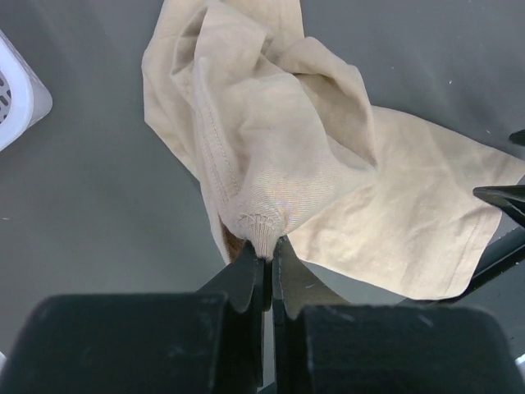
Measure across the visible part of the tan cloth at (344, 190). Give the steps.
Real size ≈ 43.2 cm
Edge pixels: (147, 48), (468, 279)
Size in pixels = √((468 - 147)² + (279 - 48)²) = 395 px
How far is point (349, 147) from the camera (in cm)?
32.0
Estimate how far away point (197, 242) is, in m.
0.358
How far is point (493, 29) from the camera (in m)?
0.332
